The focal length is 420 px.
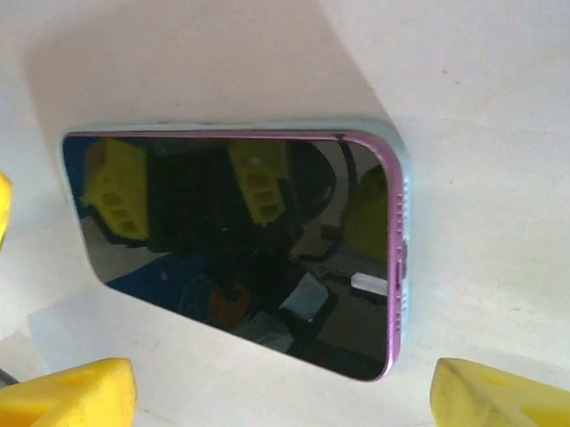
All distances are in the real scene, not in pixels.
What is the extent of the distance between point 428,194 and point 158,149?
92mm

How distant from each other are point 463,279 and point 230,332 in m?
0.088

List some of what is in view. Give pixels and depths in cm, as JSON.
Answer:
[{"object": "case", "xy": [398, 152], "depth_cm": 11.2}]

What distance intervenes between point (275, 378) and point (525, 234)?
109 millimetres

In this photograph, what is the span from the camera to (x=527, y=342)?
0.109 metres

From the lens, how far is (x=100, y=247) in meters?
0.192

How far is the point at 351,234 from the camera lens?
0.384ft

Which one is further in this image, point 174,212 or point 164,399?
point 164,399

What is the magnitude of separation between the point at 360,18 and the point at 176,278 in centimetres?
11.5

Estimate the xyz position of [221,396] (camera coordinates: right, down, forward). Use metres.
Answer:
(-0.029, 0.085, 0.192)

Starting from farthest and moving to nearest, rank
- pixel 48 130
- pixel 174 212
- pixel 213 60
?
pixel 48 130 > pixel 174 212 > pixel 213 60

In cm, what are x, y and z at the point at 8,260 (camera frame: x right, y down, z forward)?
(-18.7, 3.1, 27.8)

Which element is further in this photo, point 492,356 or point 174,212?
point 174,212

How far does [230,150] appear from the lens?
0.430 ft

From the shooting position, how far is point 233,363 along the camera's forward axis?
0.179 m

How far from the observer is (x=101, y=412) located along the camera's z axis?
0.077 meters

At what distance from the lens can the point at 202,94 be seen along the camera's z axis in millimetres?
142

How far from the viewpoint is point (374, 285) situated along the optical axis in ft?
0.388
